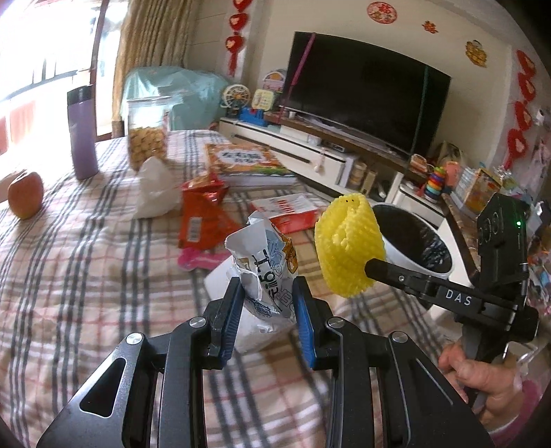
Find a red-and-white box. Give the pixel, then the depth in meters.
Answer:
(290, 211), 0.281 meters

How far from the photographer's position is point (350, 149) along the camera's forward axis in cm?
145.4

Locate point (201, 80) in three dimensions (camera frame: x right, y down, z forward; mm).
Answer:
(-659, -1321, 1575)

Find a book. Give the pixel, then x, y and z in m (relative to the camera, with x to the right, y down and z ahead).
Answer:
(248, 164), at (-0.052, -0.117, 0.411)

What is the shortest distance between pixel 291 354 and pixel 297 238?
155mm

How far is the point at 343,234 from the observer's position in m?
0.179

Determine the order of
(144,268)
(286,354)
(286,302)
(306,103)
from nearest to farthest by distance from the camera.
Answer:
1. (286,302)
2. (286,354)
3. (144,268)
4. (306,103)

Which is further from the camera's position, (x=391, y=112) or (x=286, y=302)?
(x=391, y=112)

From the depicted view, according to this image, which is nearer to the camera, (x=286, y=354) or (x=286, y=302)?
(x=286, y=302)

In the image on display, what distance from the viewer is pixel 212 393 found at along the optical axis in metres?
0.124

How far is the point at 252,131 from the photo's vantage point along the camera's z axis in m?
1.608

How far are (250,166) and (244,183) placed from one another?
56mm

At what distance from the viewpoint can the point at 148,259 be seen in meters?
0.206

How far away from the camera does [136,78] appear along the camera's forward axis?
1383mm

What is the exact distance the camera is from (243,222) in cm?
29.5

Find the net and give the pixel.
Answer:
[348, 250]

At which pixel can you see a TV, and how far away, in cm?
(364, 93), 120.0 cm

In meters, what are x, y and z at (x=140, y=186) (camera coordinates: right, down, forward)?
(-0.171, -0.049, 0.234)

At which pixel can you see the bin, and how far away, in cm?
(402, 257), 26.4 cm

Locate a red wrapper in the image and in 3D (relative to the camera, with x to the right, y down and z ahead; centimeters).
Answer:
(203,215), at (-8.4, -1.0, 24.1)

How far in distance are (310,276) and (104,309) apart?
0.759ft

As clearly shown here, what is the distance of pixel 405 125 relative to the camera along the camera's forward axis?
1.138m

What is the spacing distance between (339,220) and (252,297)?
0.116m
